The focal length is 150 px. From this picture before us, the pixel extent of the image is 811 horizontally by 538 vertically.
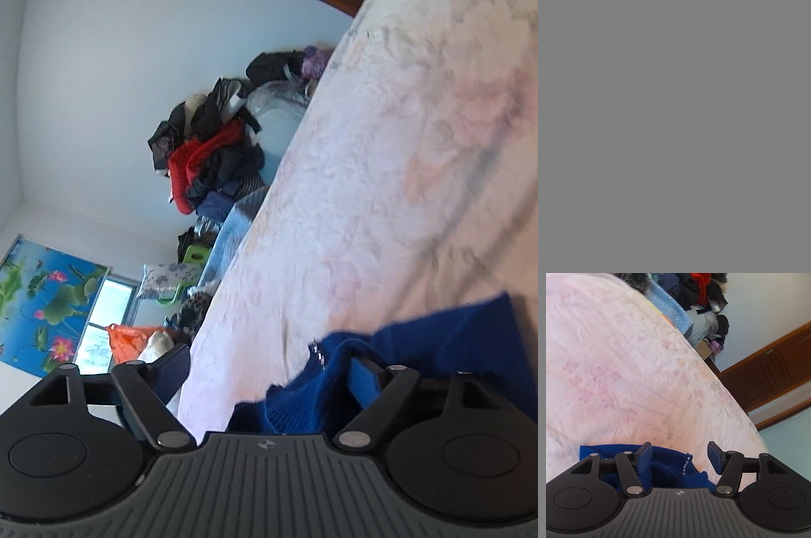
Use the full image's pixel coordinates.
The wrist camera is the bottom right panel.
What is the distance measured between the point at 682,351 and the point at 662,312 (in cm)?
32.0

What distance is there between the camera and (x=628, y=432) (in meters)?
0.209

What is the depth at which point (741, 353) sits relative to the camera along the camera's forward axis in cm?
203.2

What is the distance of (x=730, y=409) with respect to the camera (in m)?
0.545

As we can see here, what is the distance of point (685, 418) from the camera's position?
1.070ft

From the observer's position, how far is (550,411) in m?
0.133

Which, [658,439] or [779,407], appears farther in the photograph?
[779,407]

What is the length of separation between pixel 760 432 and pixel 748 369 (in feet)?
3.711

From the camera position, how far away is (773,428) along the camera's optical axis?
1256 millimetres

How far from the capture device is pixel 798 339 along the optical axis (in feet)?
5.069

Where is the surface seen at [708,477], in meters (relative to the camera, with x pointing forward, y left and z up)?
(0.297, -0.065, -0.154)

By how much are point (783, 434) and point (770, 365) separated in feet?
4.212

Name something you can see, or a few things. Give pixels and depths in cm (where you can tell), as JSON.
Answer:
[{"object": "small royal-blue knitted garment", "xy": [669, 468]}, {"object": "brown wooden door", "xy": [783, 363], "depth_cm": 184.3}, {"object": "pale pink floral bedsheet", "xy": [610, 364], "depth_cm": 23.0}, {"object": "light blue blanket", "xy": [669, 307], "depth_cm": 62.8}]

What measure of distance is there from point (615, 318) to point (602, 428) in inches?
9.77

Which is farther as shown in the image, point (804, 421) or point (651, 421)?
point (804, 421)

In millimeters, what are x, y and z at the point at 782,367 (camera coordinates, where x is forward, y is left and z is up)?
(1887, -1576, 597)

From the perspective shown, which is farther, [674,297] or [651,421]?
[674,297]

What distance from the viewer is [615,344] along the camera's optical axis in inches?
10.10
